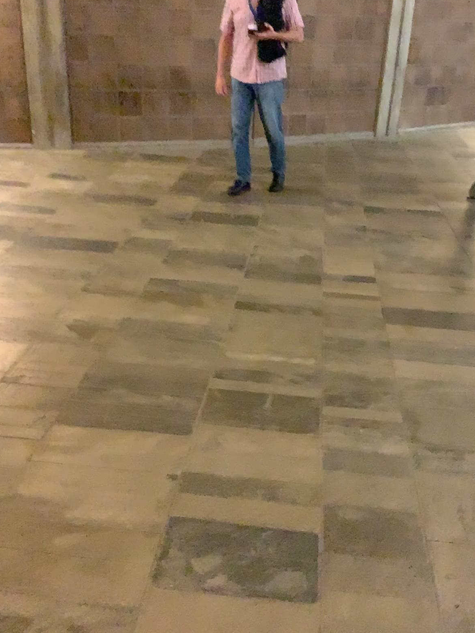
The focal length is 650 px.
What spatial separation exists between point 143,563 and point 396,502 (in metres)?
0.79

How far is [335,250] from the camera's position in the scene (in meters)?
4.07

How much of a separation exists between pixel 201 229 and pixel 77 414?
2193mm

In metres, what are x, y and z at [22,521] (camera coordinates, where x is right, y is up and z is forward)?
(-0.62, -0.59, 1.92)

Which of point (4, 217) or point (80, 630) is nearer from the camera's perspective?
point (80, 630)

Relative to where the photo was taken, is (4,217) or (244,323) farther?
(4,217)

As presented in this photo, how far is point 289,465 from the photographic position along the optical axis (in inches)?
86.0

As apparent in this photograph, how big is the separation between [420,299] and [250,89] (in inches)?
93.4

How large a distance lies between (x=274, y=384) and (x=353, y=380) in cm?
33

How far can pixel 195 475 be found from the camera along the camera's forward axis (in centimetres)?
213

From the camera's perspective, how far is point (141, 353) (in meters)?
2.83

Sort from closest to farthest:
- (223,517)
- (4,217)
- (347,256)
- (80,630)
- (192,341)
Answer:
(80,630)
(223,517)
(192,341)
(347,256)
(4,217)

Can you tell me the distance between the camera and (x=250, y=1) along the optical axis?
4637mm

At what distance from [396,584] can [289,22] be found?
13.4 feet

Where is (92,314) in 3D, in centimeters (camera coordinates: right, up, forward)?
(-70, 1, 316)

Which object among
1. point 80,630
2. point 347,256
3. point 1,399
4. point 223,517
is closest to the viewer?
point 80,630

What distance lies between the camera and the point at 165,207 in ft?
15.6

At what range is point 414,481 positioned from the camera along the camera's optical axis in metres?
2.12

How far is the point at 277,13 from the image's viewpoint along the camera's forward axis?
15.1 ft

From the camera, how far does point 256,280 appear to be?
361cm

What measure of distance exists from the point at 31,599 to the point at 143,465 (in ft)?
1.87

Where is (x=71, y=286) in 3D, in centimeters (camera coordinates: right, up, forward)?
(-88, 16, 344)

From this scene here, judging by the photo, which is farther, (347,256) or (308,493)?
(347,256)
